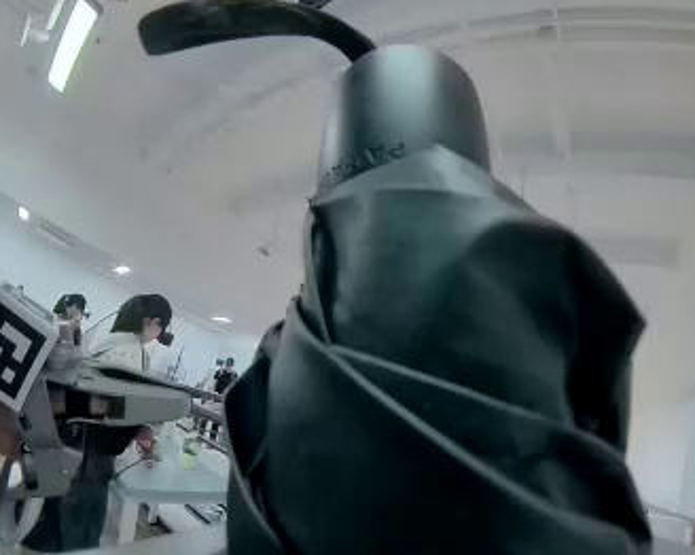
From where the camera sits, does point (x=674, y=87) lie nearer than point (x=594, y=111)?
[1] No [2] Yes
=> [2]
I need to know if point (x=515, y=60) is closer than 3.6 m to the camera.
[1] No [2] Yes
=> [2]
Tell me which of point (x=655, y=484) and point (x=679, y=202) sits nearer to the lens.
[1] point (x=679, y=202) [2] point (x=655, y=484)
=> [1]
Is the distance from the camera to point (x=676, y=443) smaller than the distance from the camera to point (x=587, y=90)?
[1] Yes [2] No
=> [2]
